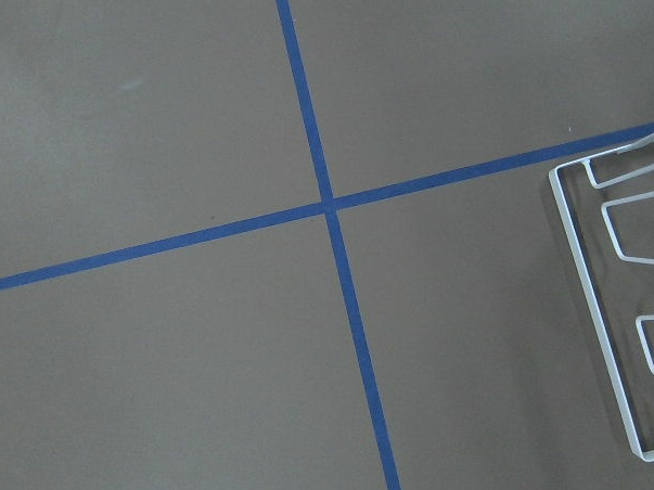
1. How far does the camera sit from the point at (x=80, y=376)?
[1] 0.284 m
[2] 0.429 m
[2] 0.429 m
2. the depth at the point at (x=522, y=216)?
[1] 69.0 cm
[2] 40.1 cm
[2] 40.1 cm
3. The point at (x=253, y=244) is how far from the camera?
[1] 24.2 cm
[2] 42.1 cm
[2] 42.1 cm
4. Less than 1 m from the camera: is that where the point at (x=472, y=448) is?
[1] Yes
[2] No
[1] Yes
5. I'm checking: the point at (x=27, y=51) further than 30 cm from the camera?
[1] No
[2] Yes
[2] Yes
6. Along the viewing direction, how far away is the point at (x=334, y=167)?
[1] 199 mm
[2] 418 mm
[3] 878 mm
[2] 418 mm
